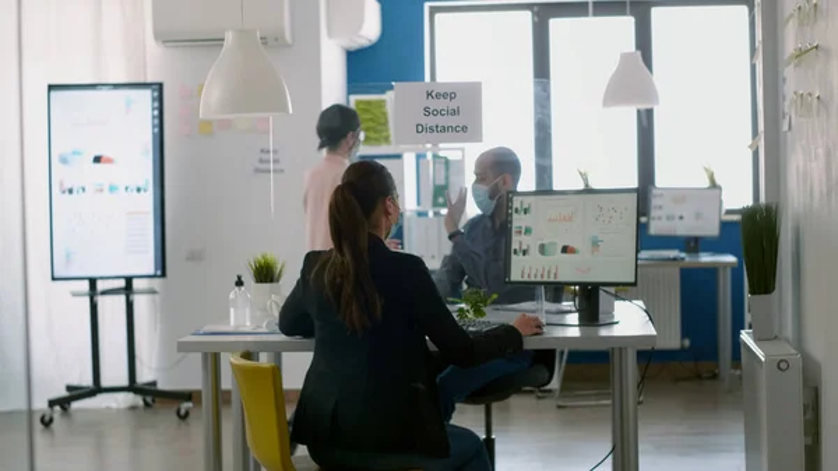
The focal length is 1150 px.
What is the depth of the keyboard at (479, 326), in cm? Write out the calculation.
Edge pixels: (460, 326), (499, 324)
Actual span: about 11.6 cm
Span in the image = sqrt((499 - 460)^2 + (326 - 324)^2) = 39 px
Distance from the camera = focal length * actual span / span in the image = 1150 * 11.6 / 39 = 342.1 cm
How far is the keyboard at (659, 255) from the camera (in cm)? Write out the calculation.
Edge pixels: (638, 254), (685, 254)
Actual span: about 28.5 cm
Span in the image = 685 - 638 = 47 px
Distance from the camera = focal length * actual span / span in the image = 1150 * 28.5 / 47 = 697.3 cm
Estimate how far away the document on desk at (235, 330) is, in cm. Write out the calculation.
Edge pixels: (194, 331), (278, 330)
Actual span: about 26.2 cm
Span in the image = sqrt((278 - 194)^2 + (331 - 330)^2) = 84 px
Distance from the camera = focal length * actual span / span in the image = 1150 * 26.2 / 84 = 358.7 cm
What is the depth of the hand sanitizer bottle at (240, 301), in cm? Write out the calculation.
Edge pixels: (239, 274), (239, 327)
Actual span: about 17.5 cm
Span in the image = 327 - 274 = 53 px
Distance from the camera = focal length * actual span / span in the image = 1150 * 17.5 / 53 = 379.7 cm
